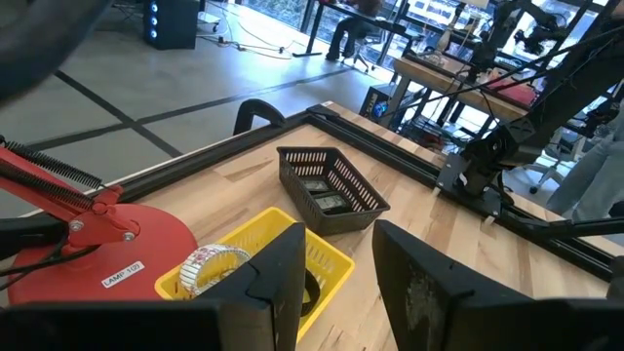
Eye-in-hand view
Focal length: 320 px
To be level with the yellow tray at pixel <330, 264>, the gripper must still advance 18.7cm.
